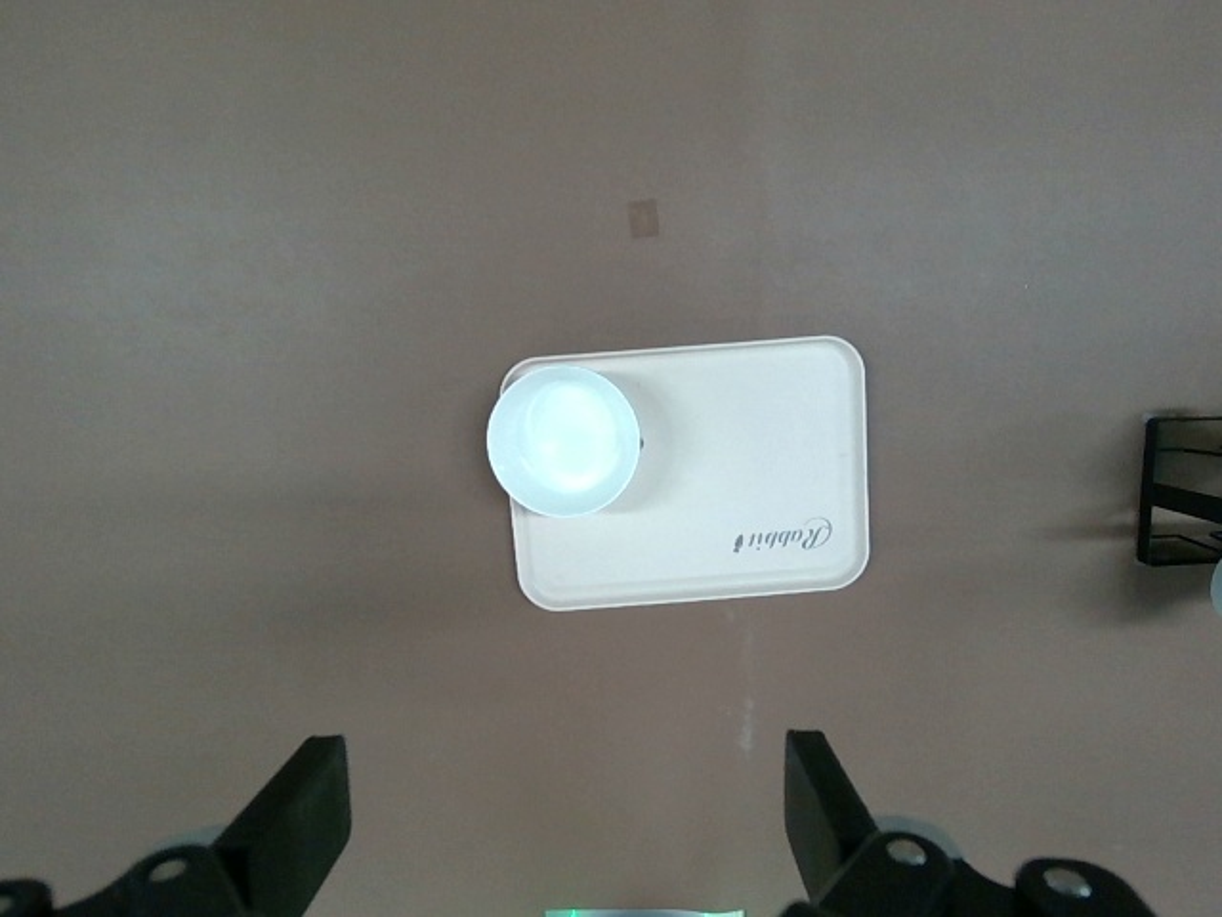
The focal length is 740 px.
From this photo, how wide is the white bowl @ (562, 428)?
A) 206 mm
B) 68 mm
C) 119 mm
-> C
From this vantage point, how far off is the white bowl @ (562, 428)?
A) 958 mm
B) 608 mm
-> B
